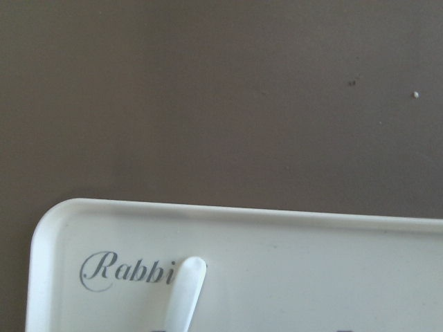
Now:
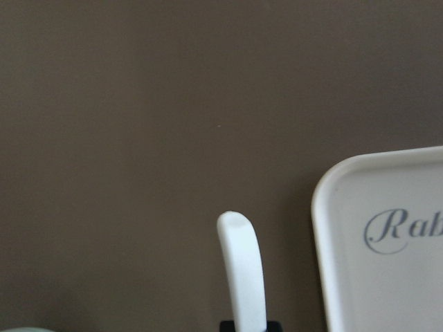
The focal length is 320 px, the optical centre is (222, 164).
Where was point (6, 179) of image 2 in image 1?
out of view
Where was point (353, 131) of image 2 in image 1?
[93, 175]
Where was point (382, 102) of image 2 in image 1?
[119, 155]
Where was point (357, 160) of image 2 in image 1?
[81, 202]
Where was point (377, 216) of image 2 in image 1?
[94, 255]
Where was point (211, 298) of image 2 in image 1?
out of view
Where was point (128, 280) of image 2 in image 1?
out of view
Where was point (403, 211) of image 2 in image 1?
[114, 254]
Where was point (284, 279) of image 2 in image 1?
[12, 300]
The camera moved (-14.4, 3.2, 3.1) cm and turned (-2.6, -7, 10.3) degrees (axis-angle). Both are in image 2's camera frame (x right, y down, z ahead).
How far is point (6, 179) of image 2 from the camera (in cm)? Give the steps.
In image 1: out of view, so can't triangulate
Depth by eye ≈ 28.5 cm
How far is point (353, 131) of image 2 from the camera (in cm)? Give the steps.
In image 1: (93, 175)
Lens distortion: small
With the camera's turn undone = (93, 175) rotated by (2.6, 7, -10.3) degrees = (139, 179)
Shift in x = 139 - 353 = -214 px
Pixels from centre = 139 - 222 = -83 px
Depth = (focal length × move right - pixels from centre × move ahead) / shift = (320 × (-14.4) - (-83) × 3.1) / (-214) = (-4608 - (-257.3)) / (-214) = -4350.7 / (-214) = 20.3 cm
